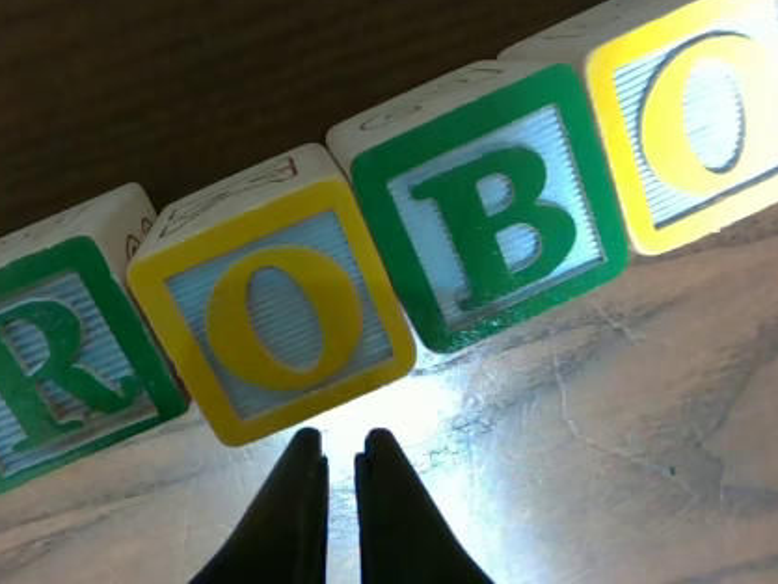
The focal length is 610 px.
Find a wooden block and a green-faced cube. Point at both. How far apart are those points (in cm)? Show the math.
Wooden block: pixel (695, 54), depth ~ 7.3 cm
Green-faced cube: pixel (471, 159), depth ~ 7.4 cm
Gap in the image plane ~ 3.0 cm
Depth gap = 7.4 - 7.3 = 0.1 cm
Distance = sqrt(gap in the image plane**2 + depth gap**2) = sqrt(3.0**2 + 0.1**2) = 3.0 cm
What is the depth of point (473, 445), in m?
0.123
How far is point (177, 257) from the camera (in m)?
0.073
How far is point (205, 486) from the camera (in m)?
0.118
